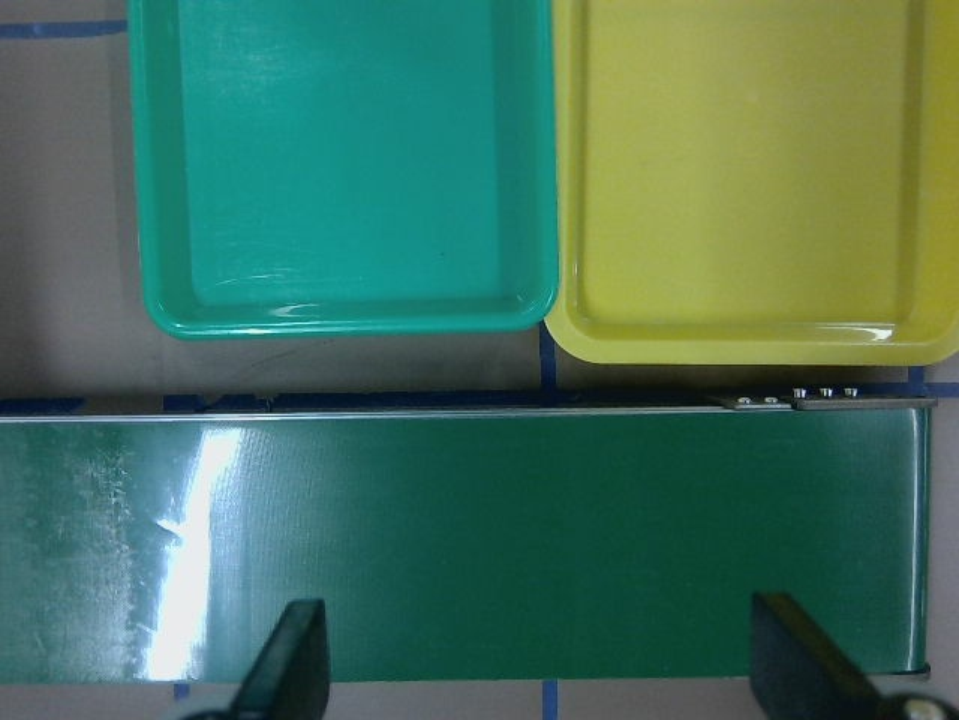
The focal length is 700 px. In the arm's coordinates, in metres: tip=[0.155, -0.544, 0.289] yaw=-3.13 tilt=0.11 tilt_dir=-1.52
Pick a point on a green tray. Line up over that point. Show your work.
Green tray: at (348, 158)
Spot straight below the gripper: (508, 467)
Error right in the picture ≈ -0.093 m
Error up in the picture ≈ 0.185 m
Picture right, in the arm's axes = (cos(yaw), sin(yaw)) = (cos(-3.13), sin(-3.13)) = (-1.000, -0.012)
Picture up, in the arm's axes = (-sin(yaw), cos(yaw)) = (0.012, -1.000)
Move = error right * picture right + error up * picture up = -0.093 * (-1.000, -0.012) + 0.185 * (0.012, -1.000) = (0.095, -0.184) m
Target = tip + move = (0.155, -0.544) + (0.095, -0.184) = (0.250, -0.728) m
Distance to move = sqrt(0.095^2 + (-0.184)^2) = 0.207 m
Already lined up (within 0.02 m)? 0.207 >= 0.02, so no
